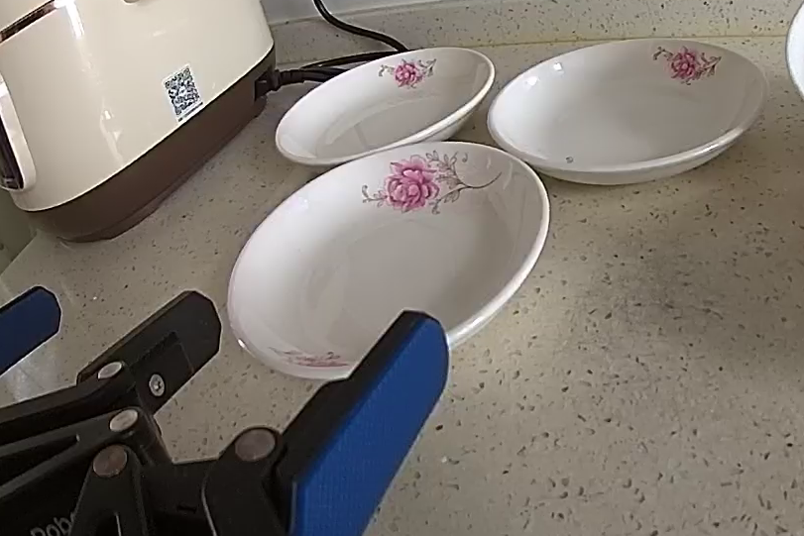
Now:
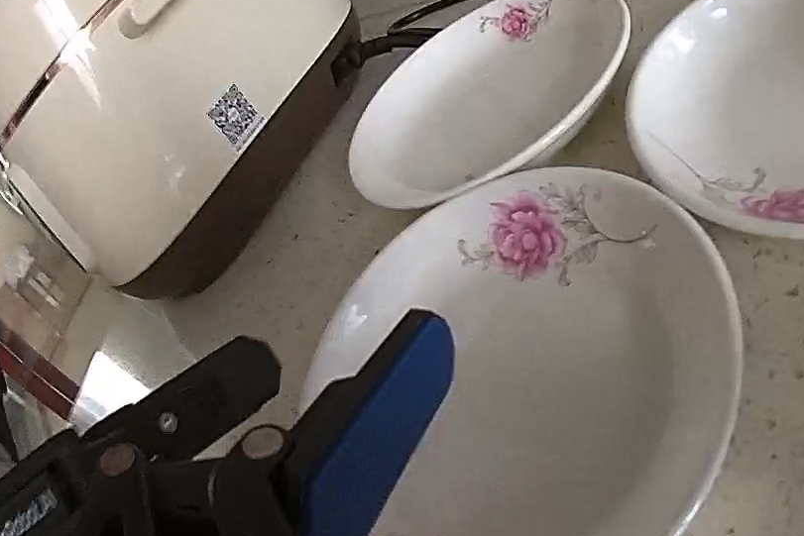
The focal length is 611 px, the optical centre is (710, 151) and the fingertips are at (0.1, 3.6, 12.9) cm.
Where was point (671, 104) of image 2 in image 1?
[518, 117]
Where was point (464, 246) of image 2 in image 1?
[365, 190]
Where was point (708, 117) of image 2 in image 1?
[541, 129]
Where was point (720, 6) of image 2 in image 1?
[557, 64]
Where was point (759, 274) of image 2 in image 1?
[563, 212]
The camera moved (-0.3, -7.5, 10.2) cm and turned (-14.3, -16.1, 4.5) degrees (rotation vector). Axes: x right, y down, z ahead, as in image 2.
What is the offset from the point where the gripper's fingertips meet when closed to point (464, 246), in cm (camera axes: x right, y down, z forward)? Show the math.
In image 1: (365, 190)
Lens distortion: large, but it has little effect on this depth
Without the rotation = (365, 190) rotated by (14.3, 16.1, -4.5) degrees = (561, 58)
Disparity in y = 58 - 246 = -188 px
Pixels from centre = 58 - 151 = -93 px
Depth = (focal length * move down - pixels from centre * move ahead) / disparity = (611 * (-7.5) - (-93) * 10.2) / (-188) = (-4582.5 - (-948.6)) / (-188) = -3633.9 / (-188) = 19.3 cm
Right of the camera ~ -8.3 cm
Down from the camera ~ 3.2 cm
Offset = (right, down, depth) - fingertips = (-8.3, 3.2, 19.3) - (0.1, 3.6, 12.9) = (-8.4, -0.4, 6.4) cm
Would the fingertips close on that exact spot? no
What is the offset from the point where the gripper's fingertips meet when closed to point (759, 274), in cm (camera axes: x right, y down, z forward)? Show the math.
In image 1: (563, 212)
Lens distortion: small
Without the rotation = (563, 212) rotated by (14.3, 16.1, -4.5) degrees = (737, 63)
Disparity in y = 63 - 274 = -211 px
Pixels from centre = 63 - 151 = -88 px
Depth = (focal length * move down - pixels from centre * move ahead) / disparity = (611 * (-7.5) - (-88) * 10.2) / (-211) = (-4582.5 - (-897.6)) / (-211) = -3684.9 / (-211) = 17.5 cm
Right of the camera = (x - centre x) * depth / focal length = (759 - 710) * 17.5 / 611 = 1.4 cm
Down from the camera = (y - centre y) * depth / focal length = (274 - 151) * 17.5 / 611 = 3.5 cm
Offset = (right, down, depth) - fingertips = (1.4, 3.5, 17.5) - (0.1, 3.6, 12.9) = (1.3, -0.1, 4.6) cm
Would the fingertips close on that exact spot? no
